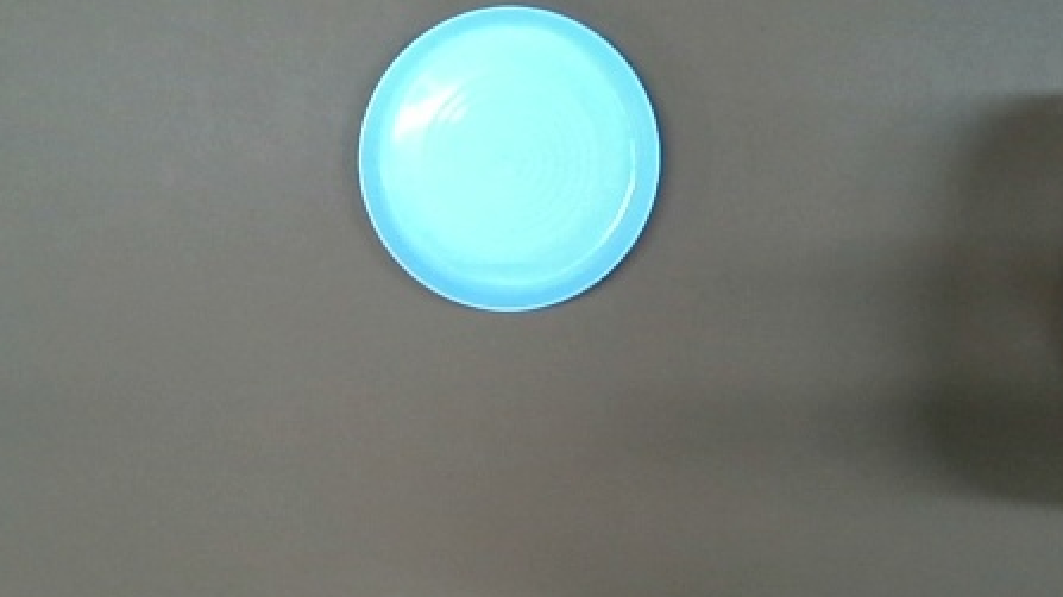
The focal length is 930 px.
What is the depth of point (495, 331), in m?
0.60
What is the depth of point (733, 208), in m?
0.58
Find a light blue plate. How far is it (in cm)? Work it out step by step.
Pixel: (510, 139)
Edge pixels: (510, 8), (510, 310)
Size in the image = 310 - 8 = 302 px
Physical size ~ 18.5 cm
Depth = focal length * physical size / size in the image = 930 * 18.5 / 302 = 57.0 cm
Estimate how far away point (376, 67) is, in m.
0.58
